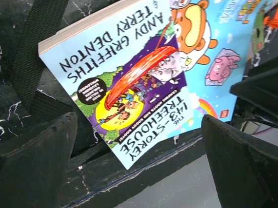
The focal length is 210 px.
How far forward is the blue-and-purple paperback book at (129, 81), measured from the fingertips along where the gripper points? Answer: 7.9 cm or so.
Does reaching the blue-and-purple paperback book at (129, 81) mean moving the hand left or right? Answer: Left, that's it.
